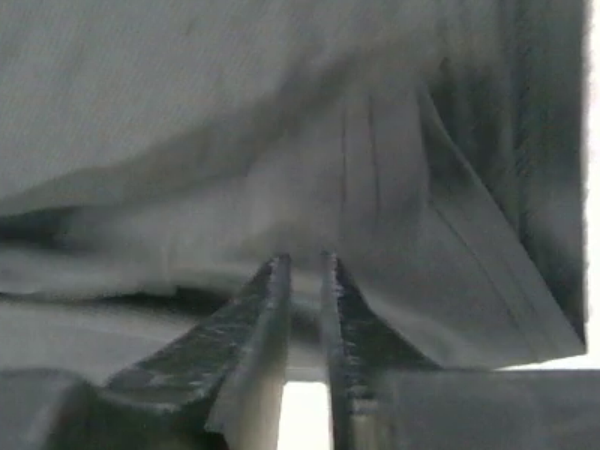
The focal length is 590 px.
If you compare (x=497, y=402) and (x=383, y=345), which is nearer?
(x=497, y=402)

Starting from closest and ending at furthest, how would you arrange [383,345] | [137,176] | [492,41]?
[383,345] < [492,41] < [137,176]

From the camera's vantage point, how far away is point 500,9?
14.9cm

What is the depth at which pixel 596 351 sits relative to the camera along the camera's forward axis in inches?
7.52

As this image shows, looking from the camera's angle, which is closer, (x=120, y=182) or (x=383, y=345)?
(x=383, y=345)

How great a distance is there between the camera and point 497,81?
158mm

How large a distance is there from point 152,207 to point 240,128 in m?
0.046

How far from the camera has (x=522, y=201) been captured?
0.173 metres

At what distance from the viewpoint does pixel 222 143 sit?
0.186 m

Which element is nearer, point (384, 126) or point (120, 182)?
point (384, 126)

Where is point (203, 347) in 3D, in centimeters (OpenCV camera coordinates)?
(-1.4, 1.8, 9.0)

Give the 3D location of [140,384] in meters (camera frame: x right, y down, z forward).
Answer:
(-0.019, 0.019, 0.073)

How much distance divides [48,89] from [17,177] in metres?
0.038

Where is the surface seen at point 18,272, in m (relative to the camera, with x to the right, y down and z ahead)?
(-0.108, 0.018, 0.231)

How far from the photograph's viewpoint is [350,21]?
0.159m

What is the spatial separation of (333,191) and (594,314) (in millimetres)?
92

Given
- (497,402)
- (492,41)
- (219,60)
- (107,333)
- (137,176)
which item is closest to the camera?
(497,402)

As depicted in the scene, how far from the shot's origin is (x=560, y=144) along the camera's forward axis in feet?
0.532

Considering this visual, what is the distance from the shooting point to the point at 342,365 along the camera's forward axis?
82 millimetres

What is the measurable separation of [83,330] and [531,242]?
17.4cm

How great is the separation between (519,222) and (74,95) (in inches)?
5.76

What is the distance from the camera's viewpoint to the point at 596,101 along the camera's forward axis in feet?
0.507

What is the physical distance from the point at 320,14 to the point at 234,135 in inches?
1.83
